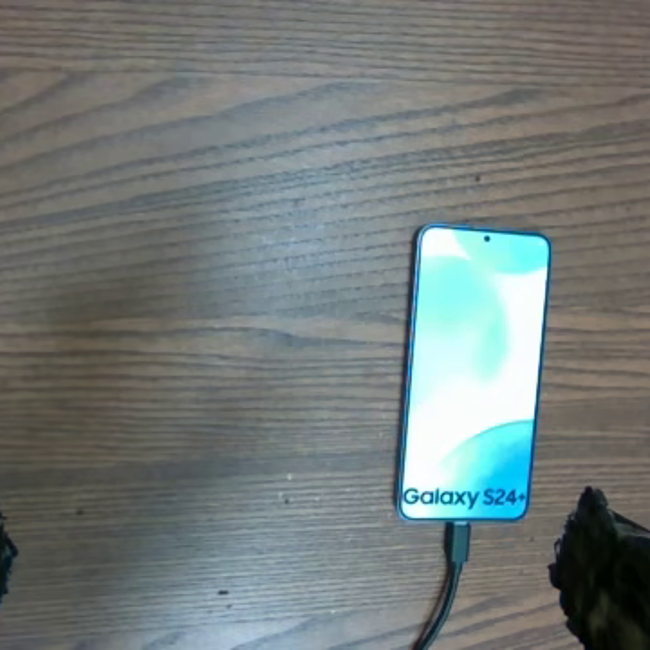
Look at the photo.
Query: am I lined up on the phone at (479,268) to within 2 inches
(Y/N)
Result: N.
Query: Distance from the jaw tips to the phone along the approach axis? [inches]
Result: 8.7 inches.
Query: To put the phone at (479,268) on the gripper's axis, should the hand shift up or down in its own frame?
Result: Down.
